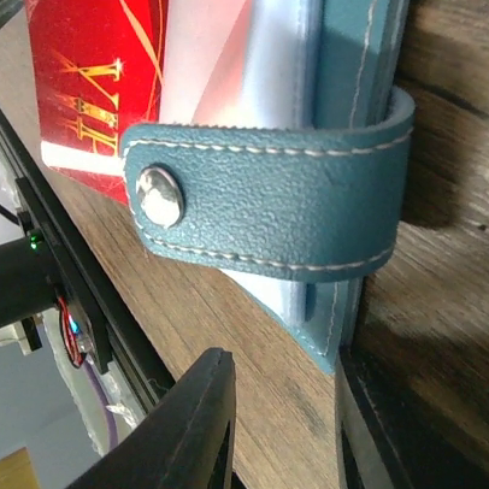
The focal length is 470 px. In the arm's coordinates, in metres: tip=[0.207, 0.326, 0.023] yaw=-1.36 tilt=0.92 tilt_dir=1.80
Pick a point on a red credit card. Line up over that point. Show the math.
Red credit card: pixel (96, 7)
Spot straight below the gripper: (315, 358)
Offset right in the picture ≈ -0.052 m
Offset up in the picture ≈ 0.067 m
Picture right, in the arm's axes = (cos(yaw), sin(yaw)) = (cos(-1.36), sin(-1.36)) = (0.209, -0.978)
Picture up, in the arm's axes = (-sin(yaw), cos(yaw)) = (0.978, 0.209)
Move = offset right × picture right + offset up × picture up = -0.052 × (0.209, -0.978) + 0.067 × (0.978, 0.209) = (0.055, 0.065) m
Goal = tip + move = (0.207, 0.326) + (0.055, 0.065) = (0.262, 0.391) m
Length of the move = √(0.055² + 0.065²) = 0.085 m
Lined up to begin with (within 0.02 m)? 0.085 ≥ 0.02, so no
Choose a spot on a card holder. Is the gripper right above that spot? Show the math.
Card holder: pixel (287, 205)
Spot straight below the gripper: (315, 358)
Offset right in the picture ≈ 0.012 m, ignoring height (the point only appears left of the landing spot because of the viewpoint)
Offset up in the picture ≈ 0.047 m
Picture right, in the arm's axes = (cos(yaw), sin(yaw)) = (cos(-1.36), sin(-1.36)) = (0.209, -0.978)
Picture up, in the arm's axes = (-sin(yaw), cos(yaw)) = (0.978, 0.209)
Move = offset right × picture right + offset up × picture up = 0.012 × (0.209, -0.978) + 0.047 × (0.978, 0.209) = (0.048, -0.002) m
Goal = tip + move = (0.207, 0.326) + (0.048, -0.002) = (0.255, 0.324) m
Length of the move = √(0.048² + (-0.002)²) = 0.048 m
Lined up (within 0.02 m)? 0.048 ≥ 0.02, so no
